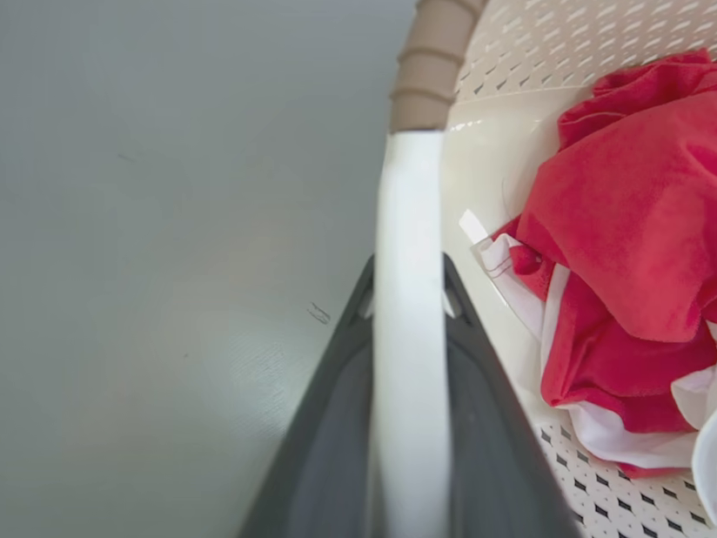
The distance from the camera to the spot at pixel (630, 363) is 17 cm.
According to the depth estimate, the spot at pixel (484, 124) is 19 cm from the camera.
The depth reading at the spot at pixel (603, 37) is 15 cm.
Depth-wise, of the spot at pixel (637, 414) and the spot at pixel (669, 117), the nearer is the spot at pixel (669, 117).
